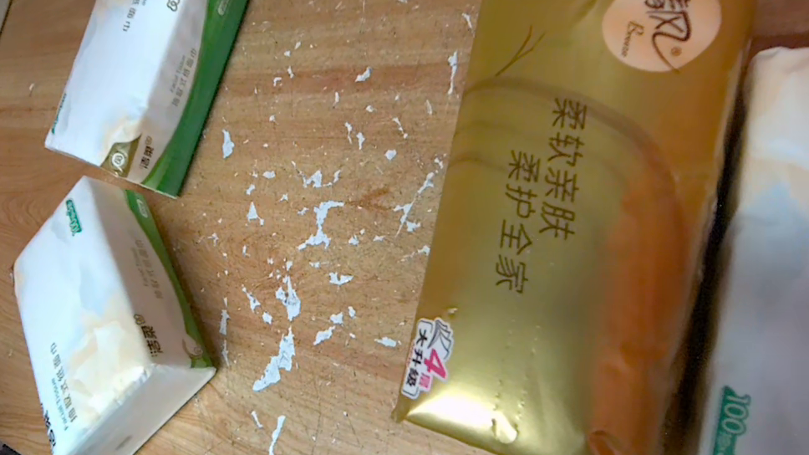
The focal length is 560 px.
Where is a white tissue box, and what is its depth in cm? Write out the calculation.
Position in the image: (122, 364)
Endpoints: (80, 181), (140, 445)
Span in pixels = sqrt((140 - 80)^2 + (445 - 181)^2) = 271 px
Physical span: about 15.3 cm
Distance from the camera = focal length * physical span / span in pixels = 560 * 15.3 / 271 = 31.6 cm
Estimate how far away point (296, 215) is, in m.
0.322
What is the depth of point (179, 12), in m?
0.336
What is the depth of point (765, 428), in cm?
15.0
